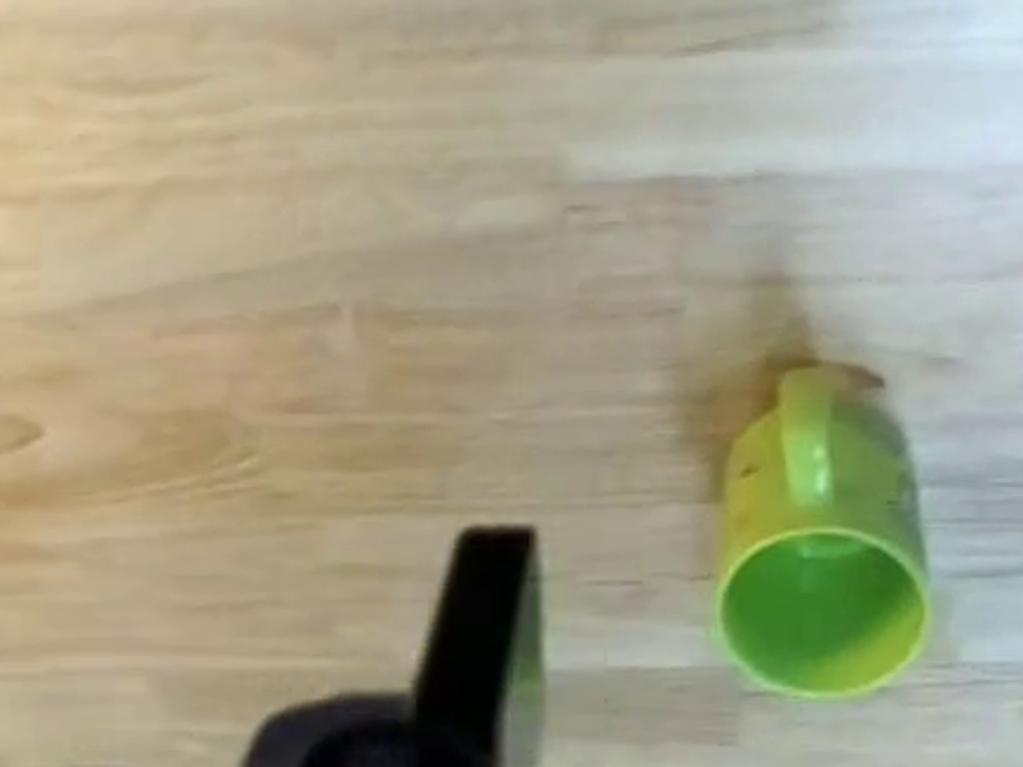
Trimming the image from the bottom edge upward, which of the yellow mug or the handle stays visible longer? The handle.
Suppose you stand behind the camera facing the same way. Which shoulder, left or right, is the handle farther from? Left.
